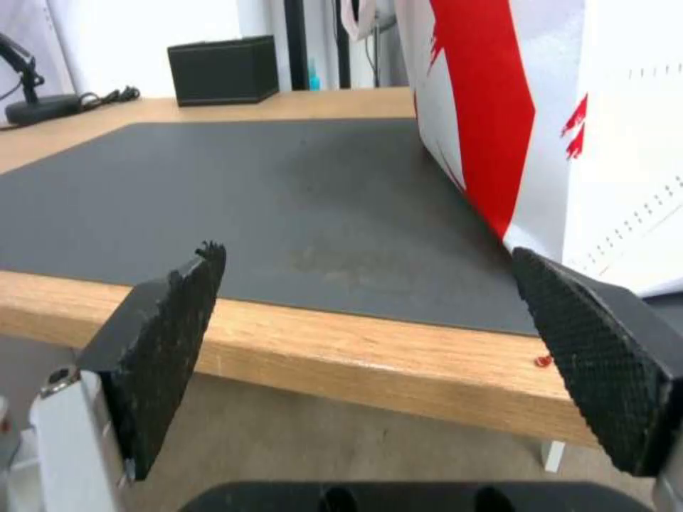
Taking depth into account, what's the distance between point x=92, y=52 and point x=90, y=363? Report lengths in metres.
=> 1.153
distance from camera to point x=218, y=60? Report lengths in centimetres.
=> 72.9
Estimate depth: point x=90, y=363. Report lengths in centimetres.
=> 7.3
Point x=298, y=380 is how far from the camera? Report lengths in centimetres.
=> 21.5
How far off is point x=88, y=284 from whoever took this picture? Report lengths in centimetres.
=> 27.0
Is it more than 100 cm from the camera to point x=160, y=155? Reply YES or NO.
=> NO
